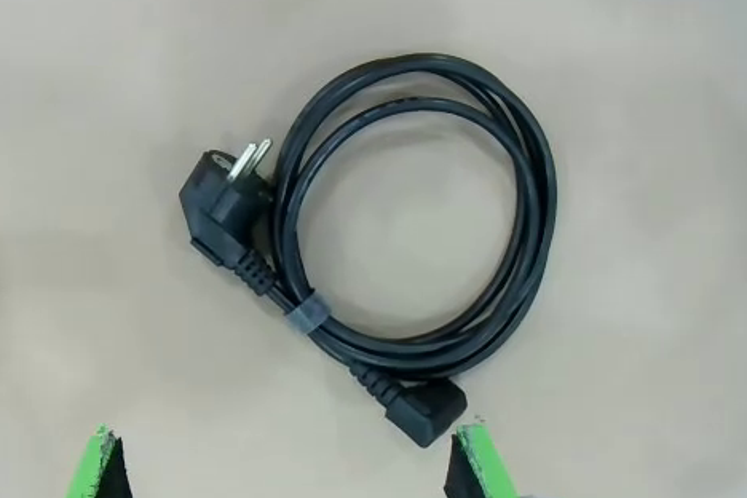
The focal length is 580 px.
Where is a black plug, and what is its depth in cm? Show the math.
Position in the image: (224, 198)
Endpoints: (186, 218), (262, 217)
Apparent size = √((262 - 186)² + (218 - 217)²) = 76 px
Actual size ≈ 3.3 cm
Depth = focal length · actual size / apparent size = 580 · 3.3 / 76 = 25.2 cm
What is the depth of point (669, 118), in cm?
27.2
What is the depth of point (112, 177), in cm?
26.5
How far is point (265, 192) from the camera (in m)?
0.250
